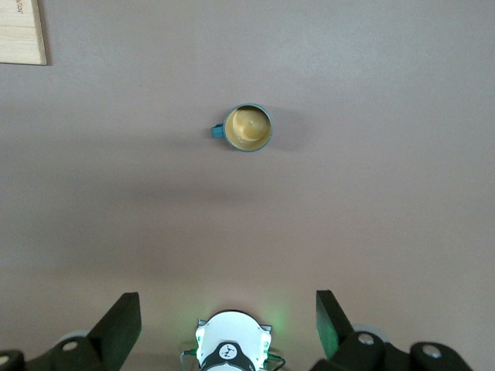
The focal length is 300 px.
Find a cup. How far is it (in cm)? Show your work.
Pixel: (246, 127)
Edge pixels: (230, 144), (265, 111)
Size in the image = √((265 - 230)² + (144 - 111)²) = 48 px
Actual size ≈ 9.2 cm
Distance from the camera = focal length · actual size / size in the image = 300 · 9.2 / 48 = 57.5 cm
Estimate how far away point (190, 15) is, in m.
0.539
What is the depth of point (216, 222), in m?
0.662
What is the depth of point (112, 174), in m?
0.642
